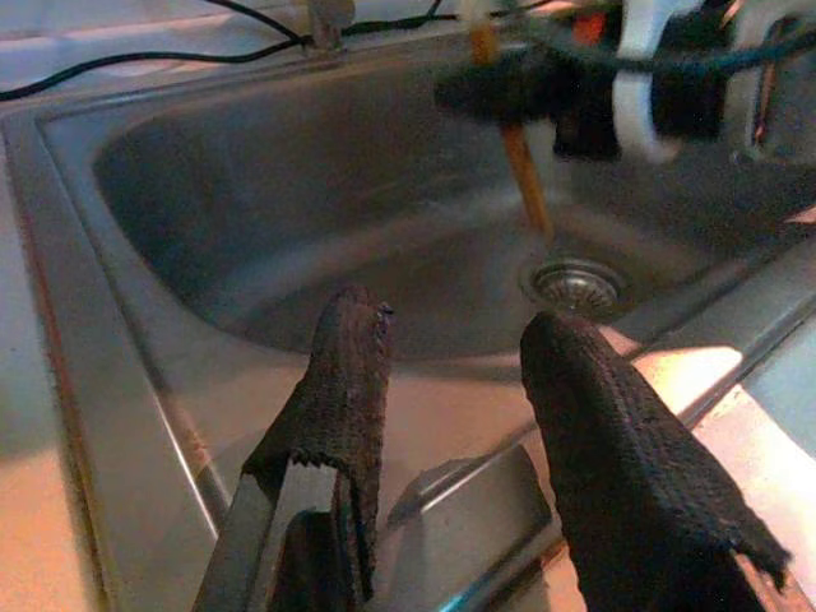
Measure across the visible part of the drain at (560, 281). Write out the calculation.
Real size ~ 9.5 cm
Opposite edges: (523, 271), (620, 298)
Apparent size = sqrt((620 - 523)**2 + (298 - 271)**2) = 101 px
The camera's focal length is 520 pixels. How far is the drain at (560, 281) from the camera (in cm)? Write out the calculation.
Depth = focal length * real size / apparent size = 520 * 9.5 / 101 = 48.9 cm
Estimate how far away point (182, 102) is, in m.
0.35
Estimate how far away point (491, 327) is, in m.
0.45
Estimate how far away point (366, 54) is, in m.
0.44
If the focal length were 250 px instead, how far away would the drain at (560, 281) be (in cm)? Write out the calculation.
Depth = focal length * real size / apparent size = 250 * 9.5 / 101 = 23.5 cm
